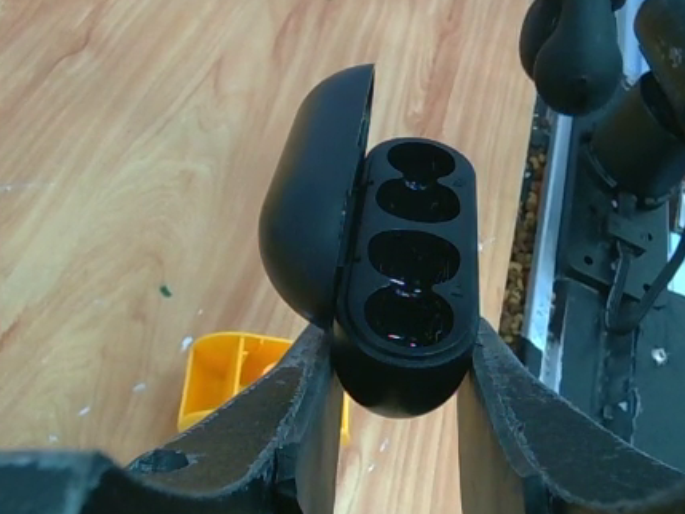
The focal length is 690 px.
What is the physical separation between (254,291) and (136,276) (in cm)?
5.0

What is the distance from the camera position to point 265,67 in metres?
0.391

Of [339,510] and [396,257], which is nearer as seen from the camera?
[396,257]

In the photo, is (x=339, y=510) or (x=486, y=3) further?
(x=486, y=3)

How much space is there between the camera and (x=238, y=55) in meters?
0.389

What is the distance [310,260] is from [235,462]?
36 millimetres

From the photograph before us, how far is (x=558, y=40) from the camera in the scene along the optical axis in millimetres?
94

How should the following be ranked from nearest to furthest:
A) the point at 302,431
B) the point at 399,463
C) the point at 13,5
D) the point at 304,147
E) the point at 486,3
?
the point at 302,431, the point at 304,147, the point at 399,463, the point at 13,5, the point at 486,3

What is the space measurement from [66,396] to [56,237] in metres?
0.071

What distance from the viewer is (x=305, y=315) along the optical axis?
0.106 m

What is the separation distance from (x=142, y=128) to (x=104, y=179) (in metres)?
0.036

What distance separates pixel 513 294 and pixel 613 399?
0.251ft

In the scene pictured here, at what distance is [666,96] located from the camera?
0.353 m

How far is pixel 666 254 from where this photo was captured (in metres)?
0.406

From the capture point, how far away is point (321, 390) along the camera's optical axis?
10.4 centimetres

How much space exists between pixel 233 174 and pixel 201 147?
0.021 metres

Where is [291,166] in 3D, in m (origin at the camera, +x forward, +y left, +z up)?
(0.115, 0.008, 0.015)

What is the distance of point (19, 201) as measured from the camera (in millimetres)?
305

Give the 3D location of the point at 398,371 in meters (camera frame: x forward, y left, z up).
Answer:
(0.104, -0.009, -0.017)

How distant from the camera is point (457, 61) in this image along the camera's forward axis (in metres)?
0.450

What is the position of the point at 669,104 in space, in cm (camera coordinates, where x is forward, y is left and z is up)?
(37.4, -18.6, 8.7)

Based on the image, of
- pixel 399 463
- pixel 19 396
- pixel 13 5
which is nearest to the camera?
pixel 19 396

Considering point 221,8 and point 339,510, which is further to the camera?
point 221,8
